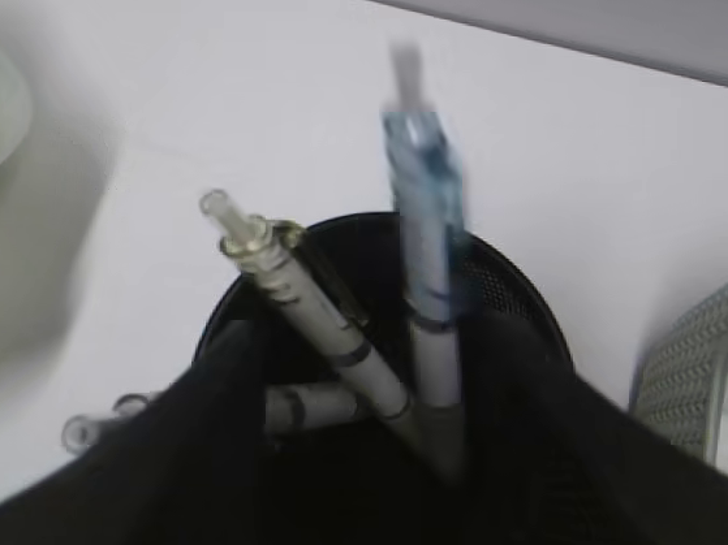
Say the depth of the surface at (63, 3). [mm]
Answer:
260 millimetres
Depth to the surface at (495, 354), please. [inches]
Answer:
4.4 inches
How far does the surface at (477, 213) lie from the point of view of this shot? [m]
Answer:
0.247 metres
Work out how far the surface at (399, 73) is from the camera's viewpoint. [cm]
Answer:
25.9 centimetres
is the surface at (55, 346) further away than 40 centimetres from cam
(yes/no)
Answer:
no
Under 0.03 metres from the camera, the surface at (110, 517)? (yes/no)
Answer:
no
